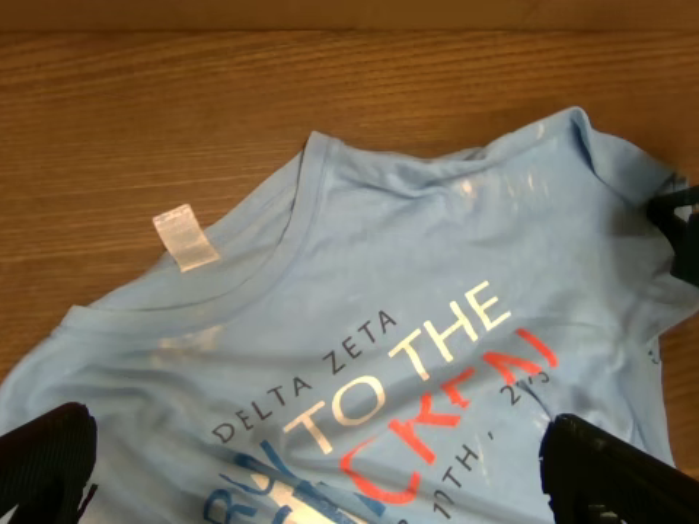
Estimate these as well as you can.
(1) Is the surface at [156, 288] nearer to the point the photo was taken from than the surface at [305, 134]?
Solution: yep
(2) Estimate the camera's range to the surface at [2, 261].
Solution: 0.288 meters
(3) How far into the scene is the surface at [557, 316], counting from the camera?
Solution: 0.366 meters
